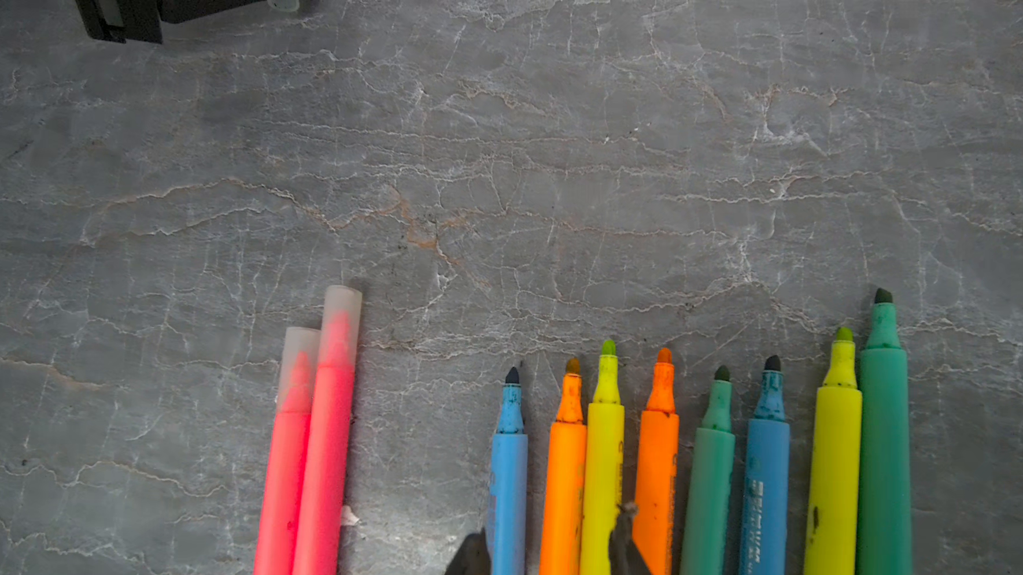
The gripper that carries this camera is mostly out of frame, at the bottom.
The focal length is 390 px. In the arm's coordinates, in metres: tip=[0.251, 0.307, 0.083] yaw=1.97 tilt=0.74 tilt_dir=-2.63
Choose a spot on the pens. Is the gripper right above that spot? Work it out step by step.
Pens: at (708, 510)
Going straight down, the gripper lands at: (555, 514)
Offset right in the picture ≈ 0.057 m
Offset up in the picture ≈ 0.002 m
Picture right, in the arm's axes = (cos(yaw), sin(yaw)) = (cos(1.97), sin(1.97)) = (-0.389, 0.921)
Picture up, in the arm's axes = (-sin(yaw), cos(yaw)) = (-0.921, -0.389)
Move = offset right · picture right + offset up · picture up = 0.057 · (-0.389, 0.921) + 0.002 · (-0.921, -0.389) = (-0.024, 0.052) m
New position = tip + move = (0.251, 0.307) + (-0.024, 0.052) = (0.227, 0.359) m
Distance to move = √((-0.024)² + 0.052²) = 0.057 m
Lined up (within 0.02 m)? 0.057 ≥ 0.02, so no
